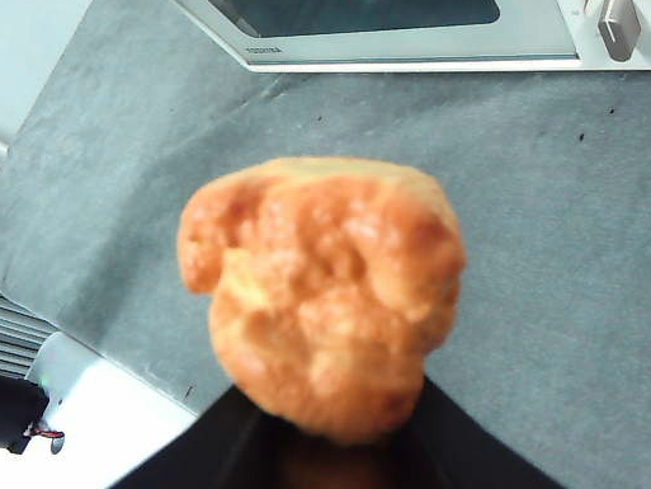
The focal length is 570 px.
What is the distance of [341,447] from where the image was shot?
0.088 metres

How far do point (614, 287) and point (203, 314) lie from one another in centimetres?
30.9

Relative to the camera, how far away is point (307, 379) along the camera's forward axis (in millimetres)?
82

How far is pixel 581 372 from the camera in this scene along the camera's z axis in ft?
0.981

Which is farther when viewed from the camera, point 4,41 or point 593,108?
point 4,41

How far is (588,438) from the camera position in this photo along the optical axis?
287 millimetres

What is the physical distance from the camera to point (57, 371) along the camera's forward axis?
56.2cm

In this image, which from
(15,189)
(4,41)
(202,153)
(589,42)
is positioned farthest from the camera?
(4,41)

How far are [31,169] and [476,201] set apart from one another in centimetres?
63.5

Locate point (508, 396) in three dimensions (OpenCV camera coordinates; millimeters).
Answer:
(100, 83, 316)

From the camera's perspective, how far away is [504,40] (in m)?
0.341

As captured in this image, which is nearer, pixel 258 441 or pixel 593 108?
pixel 258 441

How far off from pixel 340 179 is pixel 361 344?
0.081 feet

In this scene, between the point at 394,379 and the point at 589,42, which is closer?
the point at 394,379

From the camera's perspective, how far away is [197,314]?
0.481 m

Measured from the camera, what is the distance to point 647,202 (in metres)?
0.310

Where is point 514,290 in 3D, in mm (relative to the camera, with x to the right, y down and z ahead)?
(110, 27, 335)

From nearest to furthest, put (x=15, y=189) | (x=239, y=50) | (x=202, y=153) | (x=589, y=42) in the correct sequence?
1. (x=589, y=42)
2. (x=239, y=50)
3. (x=202, y=153)
4. (x=15, y=189)

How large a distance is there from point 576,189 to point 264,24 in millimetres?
276

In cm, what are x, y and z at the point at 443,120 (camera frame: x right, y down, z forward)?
(8.5, -8.9, 40.8)

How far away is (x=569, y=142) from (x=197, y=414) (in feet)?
1.067

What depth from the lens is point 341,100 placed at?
0.475 m
